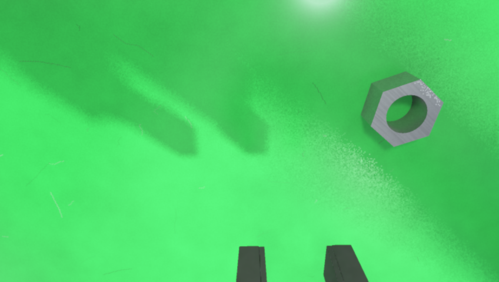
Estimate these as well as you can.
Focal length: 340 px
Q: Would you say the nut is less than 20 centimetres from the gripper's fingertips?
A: Yes.
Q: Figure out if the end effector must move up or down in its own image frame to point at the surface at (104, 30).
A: Up.
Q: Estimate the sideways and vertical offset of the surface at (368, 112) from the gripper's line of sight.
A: 4.4 centimetres to the right; 5.0 centimetres up.
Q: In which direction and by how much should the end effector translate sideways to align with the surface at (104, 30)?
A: 9.1 centimetres to the left.
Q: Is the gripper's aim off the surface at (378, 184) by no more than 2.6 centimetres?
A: No.
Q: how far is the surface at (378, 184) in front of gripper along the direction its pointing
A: Approx. 6.4 centimetres.
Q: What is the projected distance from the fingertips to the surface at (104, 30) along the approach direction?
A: Approx. 6.2 centimetres.
